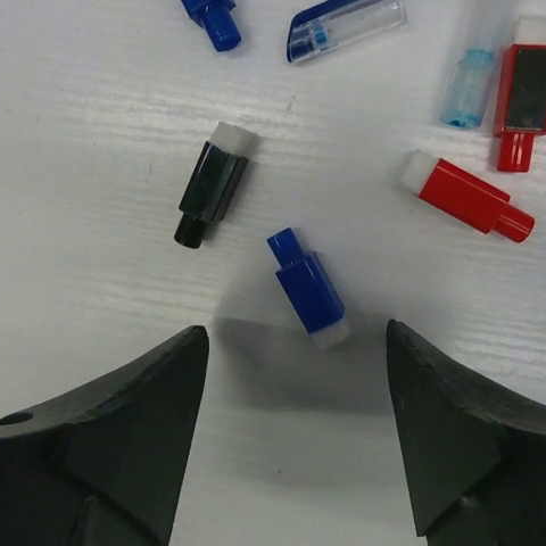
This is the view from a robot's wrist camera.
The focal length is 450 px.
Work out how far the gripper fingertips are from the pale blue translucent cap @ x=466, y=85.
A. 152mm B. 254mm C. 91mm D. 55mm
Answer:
C. 91mm
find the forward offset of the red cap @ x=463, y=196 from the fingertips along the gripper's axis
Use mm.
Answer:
19mm
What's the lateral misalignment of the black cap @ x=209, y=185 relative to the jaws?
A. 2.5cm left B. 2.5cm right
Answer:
A. 2.5cm left
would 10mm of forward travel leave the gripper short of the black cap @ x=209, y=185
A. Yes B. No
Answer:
A. Yes
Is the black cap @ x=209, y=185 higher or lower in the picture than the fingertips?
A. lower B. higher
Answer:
B. higher
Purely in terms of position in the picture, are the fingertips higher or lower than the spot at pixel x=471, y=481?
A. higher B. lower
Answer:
A. higher
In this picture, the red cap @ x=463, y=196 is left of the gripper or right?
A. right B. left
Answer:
A. right
